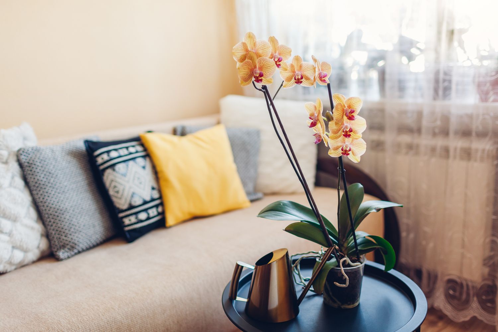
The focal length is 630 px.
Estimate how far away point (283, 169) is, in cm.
273.9
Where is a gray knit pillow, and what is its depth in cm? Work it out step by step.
Position in the image: (66, 197)
Edges: (45, 146), (87, 249)
Size in the image = sqrt((87 - 45)**2 + (249 - 146)**2) = 111 px
Physical size ~ 39.1 cm
Distance from the camera = focal length * physical size / size in the image = 630 * 39.1 / 111 = 221.9 cm
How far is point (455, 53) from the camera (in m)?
2.315
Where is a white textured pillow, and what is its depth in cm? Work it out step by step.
Position in the image: (270, 144)
Edges: (243, 96), (310, 188)
Size in the image = sqrt((310 - 243)**2 + (188 - 96)**2) = 114 px
Physical size ~ 49.8 cm
Distance from the camera = focal length * physical size / size in the image = 630 * 49.8 / 114 = 275.2 cm
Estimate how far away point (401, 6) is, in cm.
244.3
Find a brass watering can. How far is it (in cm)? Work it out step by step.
Position in the image: (268, 288)
Edges: (263, 256), (274, 322)
Size in the image = sqrt((274 - 263)**2 + (322 - 256)**2) = 67 px
Physical size ~ 18.5 cm
Distance from the camera = focal length * physical size / size in the image = 630 * 18.5 / 67 = 174.0 cm
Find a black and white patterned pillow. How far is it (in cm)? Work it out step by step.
Position in the image: (127, 185)
Edges: (108, 142), (148, 231)
Size in the image = sqrt((148 - 108)**2 + (231 - 142)**2) = 98 px
Physical size ~ 36.0 cm
Distance from the camera = focal length * physical size / size in the image = 630 * 36.0 / 98 = 231.4 cm
